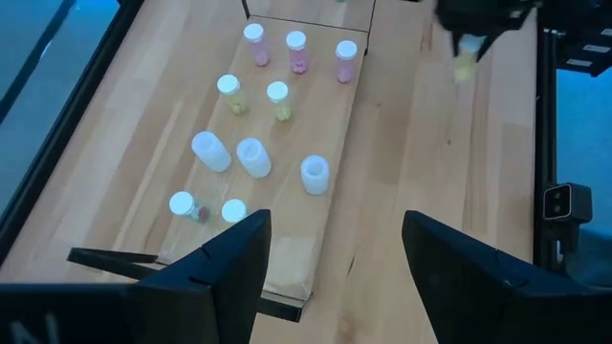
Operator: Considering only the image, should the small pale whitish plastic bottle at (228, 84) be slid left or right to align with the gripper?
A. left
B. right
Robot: B
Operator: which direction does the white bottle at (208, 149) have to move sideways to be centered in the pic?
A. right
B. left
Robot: A
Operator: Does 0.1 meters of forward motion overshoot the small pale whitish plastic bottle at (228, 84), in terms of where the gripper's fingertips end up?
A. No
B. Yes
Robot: A
